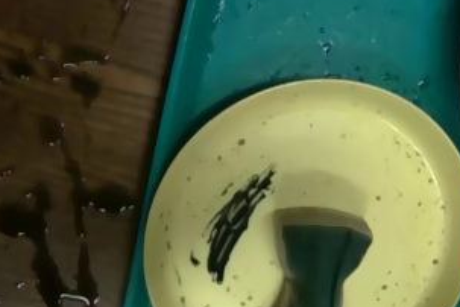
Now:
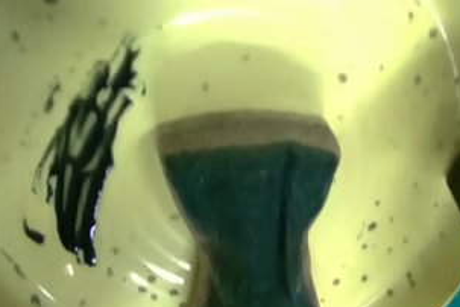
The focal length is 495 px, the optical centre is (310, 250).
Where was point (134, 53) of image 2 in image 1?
[273, 173]
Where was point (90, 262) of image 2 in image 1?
[219, 281]
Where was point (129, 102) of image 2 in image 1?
[264, 196]
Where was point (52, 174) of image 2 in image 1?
[215, 228]
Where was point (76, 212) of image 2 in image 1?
[220, 251]
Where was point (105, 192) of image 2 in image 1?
[238, 242]
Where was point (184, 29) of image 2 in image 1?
[300, 164]
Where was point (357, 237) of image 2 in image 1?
[374, 293]
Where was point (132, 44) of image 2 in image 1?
[273, 168]
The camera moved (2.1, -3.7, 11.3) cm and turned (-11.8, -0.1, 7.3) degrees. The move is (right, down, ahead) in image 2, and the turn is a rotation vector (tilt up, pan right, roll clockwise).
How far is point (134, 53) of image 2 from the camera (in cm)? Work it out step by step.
In image 1: (273, 173)
Lens distortion: small
With the camera's turn undone = (273, 173) rotated by (11.8, 0.1, -7.3) degrees = (255, 70)
Shift in x = 255 − 134 = 121 px
Pixels from centre = 255 − 310 = -55 px
Depth = (focal length × move right − pixels from centre × move ahead) / shift = (495 × 2.1 − (-55) × 11.3) / 121 = (1039.5 − (-621.5)) / 121 = 1661 / 121 = 13.7 cm
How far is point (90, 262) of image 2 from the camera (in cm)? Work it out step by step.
In image 1: (219, 281)
Lens distortion: small
With the camera's turn undone = (219, 281) rotated by (11.8, 0.1, -7.3) degrees = (218, 190)
Shift in x = 218 − 90 = 128 px
Pixels from centre = 218 − 310 = -92 px
Depth = (focal length × move right − pixels from centre × move ahead) / shift = (495 × 2.1 − (-92) × 11.3) / 128 = (1039.5 − (-1039.6)) / 128 = 2079.1 / 128 = 16.2 cm
